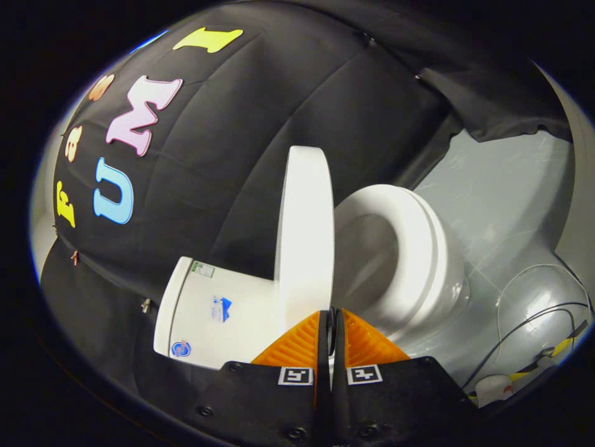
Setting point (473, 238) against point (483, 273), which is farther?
point (473, 238)

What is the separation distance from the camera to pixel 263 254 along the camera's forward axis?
0.915m

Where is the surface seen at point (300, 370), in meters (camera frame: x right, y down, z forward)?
(-0.002, 0.069, 0.063)

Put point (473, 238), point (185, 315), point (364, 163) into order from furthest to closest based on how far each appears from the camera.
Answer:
point (364, 163) → point (473, 238) → point (185, 315)

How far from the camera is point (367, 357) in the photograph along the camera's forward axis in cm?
7.2

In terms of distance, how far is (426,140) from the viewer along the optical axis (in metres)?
0.668

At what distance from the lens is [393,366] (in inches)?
2.20

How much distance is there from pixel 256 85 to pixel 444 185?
32.90 inches

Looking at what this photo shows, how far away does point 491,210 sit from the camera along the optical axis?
0.436 meters

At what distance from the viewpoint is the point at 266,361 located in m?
0.077

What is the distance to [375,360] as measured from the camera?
0.069m

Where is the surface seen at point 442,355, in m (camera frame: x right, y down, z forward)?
(0.418, 0.464, 0.366)

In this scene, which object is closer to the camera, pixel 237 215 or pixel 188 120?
pixel 188 120

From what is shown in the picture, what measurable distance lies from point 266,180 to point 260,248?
35.0 centimetres

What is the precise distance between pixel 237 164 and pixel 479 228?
867 millimetres

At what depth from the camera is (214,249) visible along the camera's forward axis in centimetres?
87.0

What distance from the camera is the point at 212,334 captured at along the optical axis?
369 mm

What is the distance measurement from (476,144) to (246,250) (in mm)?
1168

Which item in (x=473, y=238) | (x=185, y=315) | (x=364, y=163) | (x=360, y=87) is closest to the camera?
(x=185, y=315)

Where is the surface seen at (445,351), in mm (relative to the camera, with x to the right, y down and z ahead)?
(427, 449, 367)

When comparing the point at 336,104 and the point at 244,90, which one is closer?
the point at 244,90

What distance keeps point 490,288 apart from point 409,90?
857 millimetres

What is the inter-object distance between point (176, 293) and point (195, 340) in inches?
5.61
